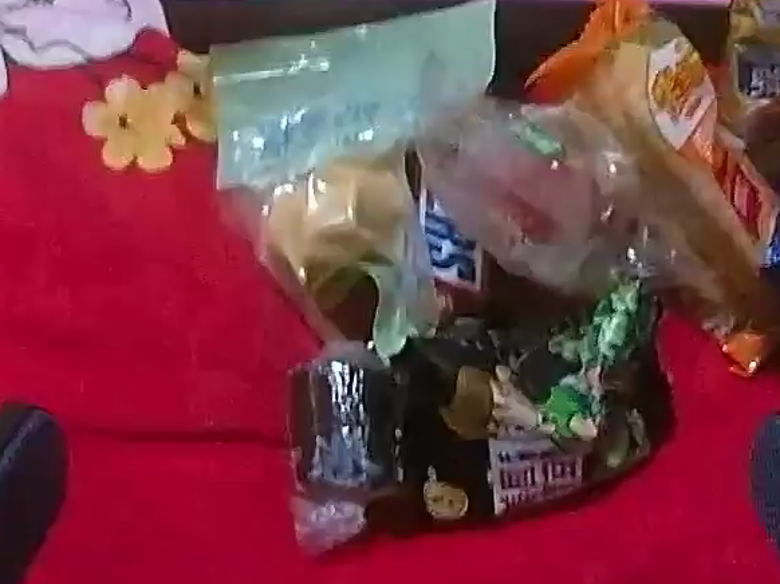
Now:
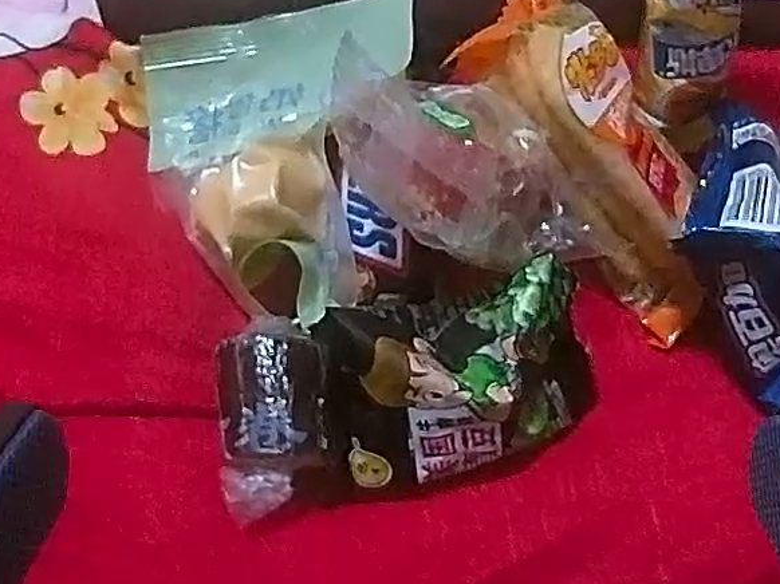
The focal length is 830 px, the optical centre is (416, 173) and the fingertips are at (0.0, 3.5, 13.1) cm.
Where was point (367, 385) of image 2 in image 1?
[448, 417]
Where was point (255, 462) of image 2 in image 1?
[327, 493]
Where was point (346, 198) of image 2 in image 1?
[424, 220]
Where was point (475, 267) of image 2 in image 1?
[561, 294]
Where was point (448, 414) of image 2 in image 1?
[530, 447]
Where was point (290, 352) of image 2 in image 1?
[366, 381]
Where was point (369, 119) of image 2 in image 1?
[456, 141]
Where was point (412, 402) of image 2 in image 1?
[493, 434]
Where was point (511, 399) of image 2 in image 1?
[594, 432]
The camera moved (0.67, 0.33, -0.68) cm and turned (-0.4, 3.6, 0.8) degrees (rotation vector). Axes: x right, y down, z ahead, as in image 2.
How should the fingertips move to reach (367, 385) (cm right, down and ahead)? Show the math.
Match in image 1: (448, 417)
Lens distortion: small
Without the rotation = (448, 417) rotated by (0.4, -3.6, -0.8) degrees = (399, 410)
Shift in x = 399 - 367 = 32 px
Pixels from centre = 399 - 416 = -17 px
Depth = (focal length * move right - pixels from centre * move ahead) / shift = (830 * 0.67 - (-17) * (-0.68)) / 32 = (556.1 - 11.56) / 32 = 544.54 / 32 = 17.0 cm
Right of the camera: about -1.0 cm
Down from the camera: about 4.5 cm
From the fingertips = (right, down, depth) - fingertips = (-1.0, 4.5, 17.0) - (0.0, 3.5, 13.1) = (-1.0, 1.0, 3.9) cm
Is that point where the fingertips would close? no
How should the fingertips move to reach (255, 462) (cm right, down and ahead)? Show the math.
Match in image 1: (327, 493)
Lens distortion: significant, but it mostly cancels in the depth
Without the rotation = (327, 493) rotated by (0.4, -3.6, -0.8) degrees = (279, 491)
Shift in y = 491 - 462 = 29 px
Pixels from centre = 491 - 173 = 318 px
Depth = (focal length * move down - pixels from centre * move ahead) / shift = (830 * 0.33 - 318 * (-0.68)) / 29 = (273.9 - (-216.24)) / 29 = 490.14 / 29 = 16.9 cm
Right of the camera: about -3.5 cm
Down from the camera: about 6.2 cm
From the fingertips = (right, down, depth) - fingertips = (-3.5, 6.2, 16.9) - (0.0, 3.5, 13.1) = (-3.5, 2.7, 3.8) cm
Is that point where the fingertips would close? no
